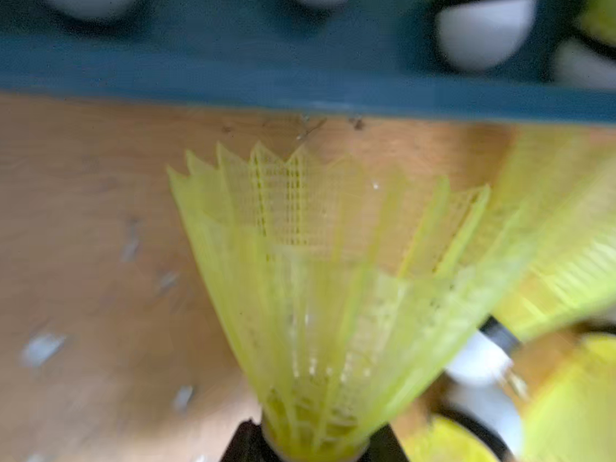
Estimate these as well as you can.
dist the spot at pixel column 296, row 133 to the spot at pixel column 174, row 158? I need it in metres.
0.038

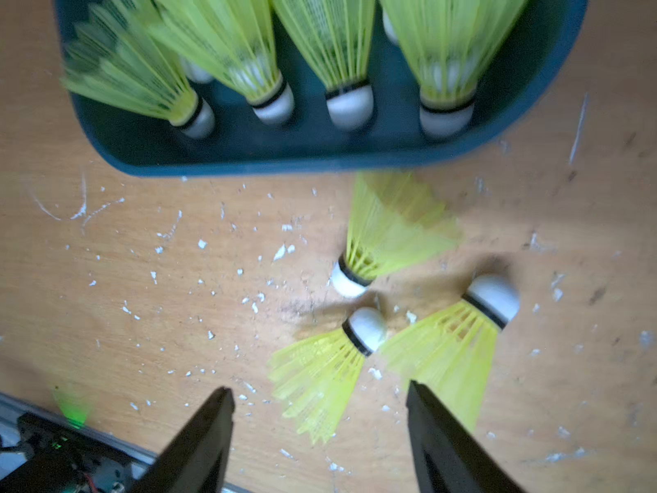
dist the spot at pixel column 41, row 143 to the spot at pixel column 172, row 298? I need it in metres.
0.200

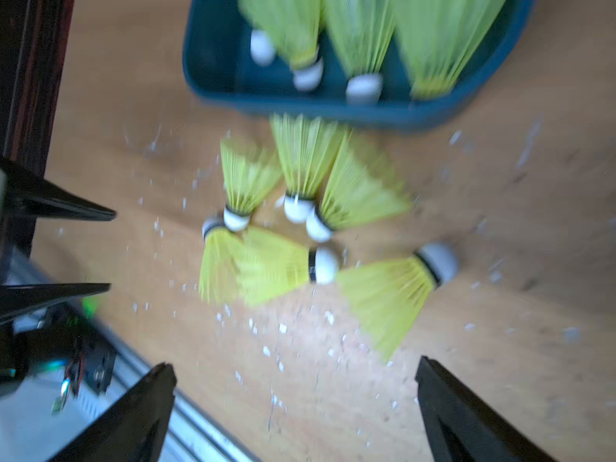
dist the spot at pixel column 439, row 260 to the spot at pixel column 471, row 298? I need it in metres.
0.038

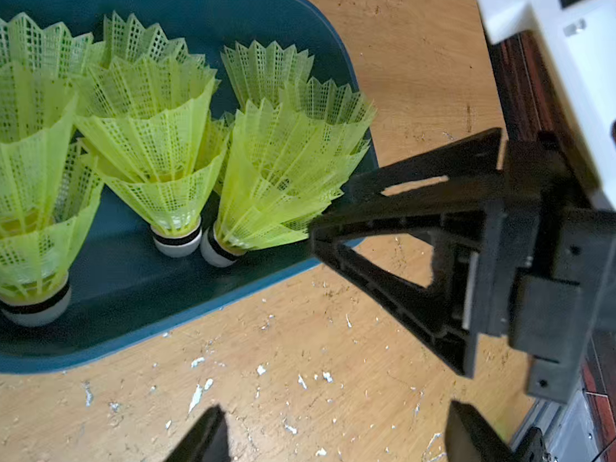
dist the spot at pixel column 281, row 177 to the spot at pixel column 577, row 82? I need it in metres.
0.133

